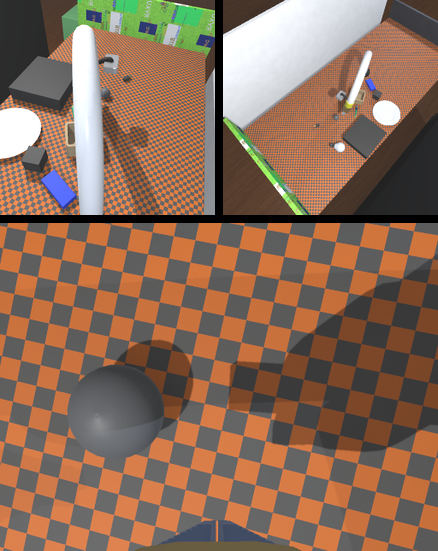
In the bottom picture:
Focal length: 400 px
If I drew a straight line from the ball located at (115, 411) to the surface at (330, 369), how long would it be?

0.094 m.

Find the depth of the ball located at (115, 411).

0.151 m.

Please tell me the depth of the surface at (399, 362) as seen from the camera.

0.174 m.

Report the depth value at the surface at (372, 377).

0.176 m.

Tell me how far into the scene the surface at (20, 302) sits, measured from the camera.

0.196 m.

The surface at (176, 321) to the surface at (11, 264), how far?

0.088 m.

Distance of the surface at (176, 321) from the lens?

0.187 m.

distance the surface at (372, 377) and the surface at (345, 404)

0.016 m.

